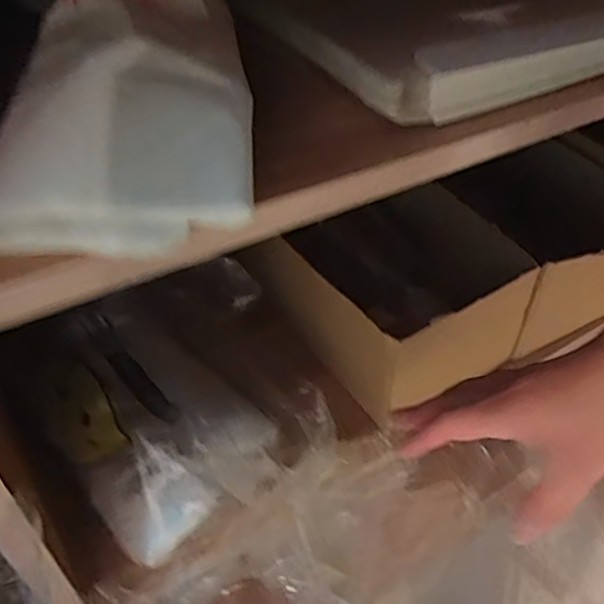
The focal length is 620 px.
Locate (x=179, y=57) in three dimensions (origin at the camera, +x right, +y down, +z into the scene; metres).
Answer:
(-0.050, -0.101, 0.266)

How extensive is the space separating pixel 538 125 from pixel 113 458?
1.104ft

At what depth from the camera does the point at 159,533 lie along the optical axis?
40.3cm

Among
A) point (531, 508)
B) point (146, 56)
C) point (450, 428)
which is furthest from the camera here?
point (450, 428)

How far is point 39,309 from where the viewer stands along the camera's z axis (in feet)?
0.754

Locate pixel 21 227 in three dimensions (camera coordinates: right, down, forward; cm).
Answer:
(-9.6, -2.5, 22.5)

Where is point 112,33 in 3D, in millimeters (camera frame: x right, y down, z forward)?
(-76, -109, 264)

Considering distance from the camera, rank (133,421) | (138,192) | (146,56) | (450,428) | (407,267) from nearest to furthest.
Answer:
(138,192), (146,56), (450,428), (133,421), (407,267)

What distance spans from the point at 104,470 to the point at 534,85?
0.361 metres

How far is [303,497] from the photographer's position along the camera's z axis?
446mm

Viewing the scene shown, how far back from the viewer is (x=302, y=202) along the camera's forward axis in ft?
0.872

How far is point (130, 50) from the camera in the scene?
256 mm

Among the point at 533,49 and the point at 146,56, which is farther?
the point at 533,49

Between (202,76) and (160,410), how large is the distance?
22.6 cm

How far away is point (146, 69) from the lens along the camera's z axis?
0.834ft

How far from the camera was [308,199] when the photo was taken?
267 mm

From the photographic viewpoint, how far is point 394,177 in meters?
0.288

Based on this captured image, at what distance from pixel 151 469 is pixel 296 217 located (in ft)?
0.733

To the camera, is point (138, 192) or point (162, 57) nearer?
point (138, 192)

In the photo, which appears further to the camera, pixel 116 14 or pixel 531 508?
pixel 531 508

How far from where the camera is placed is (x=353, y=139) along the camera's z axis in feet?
0.987

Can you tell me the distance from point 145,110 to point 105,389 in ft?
0.853

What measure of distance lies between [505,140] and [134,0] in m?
0.187
